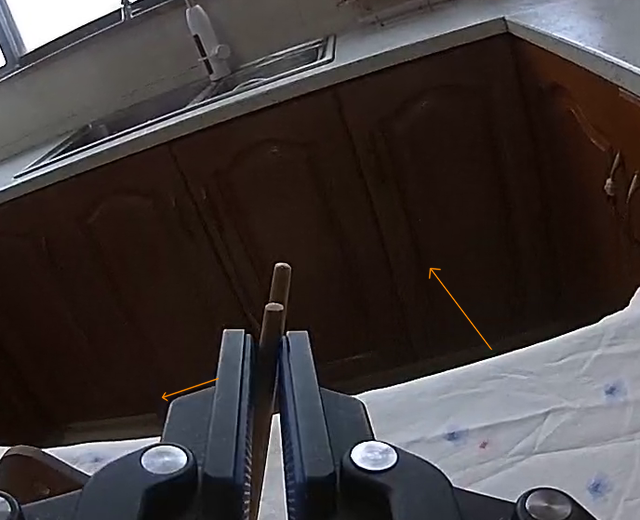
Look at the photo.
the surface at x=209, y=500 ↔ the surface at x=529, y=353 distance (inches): 11.6
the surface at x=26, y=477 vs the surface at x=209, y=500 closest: surface at x=209, y=500
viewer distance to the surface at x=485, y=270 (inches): 40.7
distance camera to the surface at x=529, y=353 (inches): 13.1
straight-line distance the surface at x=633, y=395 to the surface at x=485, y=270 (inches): 30.5
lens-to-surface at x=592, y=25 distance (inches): 23.9
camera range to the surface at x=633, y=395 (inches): 10.8
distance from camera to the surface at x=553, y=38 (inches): 24.7
